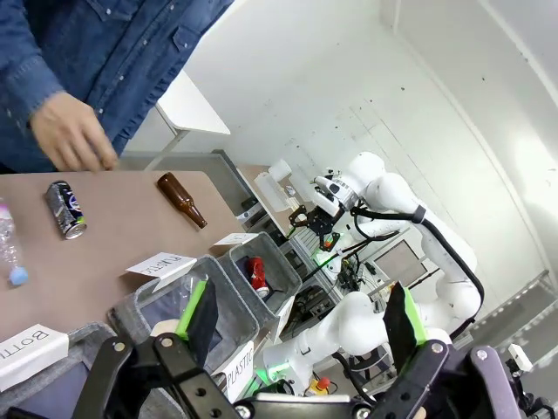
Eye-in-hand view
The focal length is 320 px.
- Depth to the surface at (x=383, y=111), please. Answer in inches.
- About 121.0 in.
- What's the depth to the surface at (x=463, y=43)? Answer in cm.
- About 214.2 cm.
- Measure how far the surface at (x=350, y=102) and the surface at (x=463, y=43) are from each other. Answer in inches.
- About 53.5 in.
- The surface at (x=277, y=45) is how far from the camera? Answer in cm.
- About 249.8 cm.
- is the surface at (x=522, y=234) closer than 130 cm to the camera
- No.
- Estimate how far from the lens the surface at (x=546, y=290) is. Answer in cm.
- About 249.3 cm.
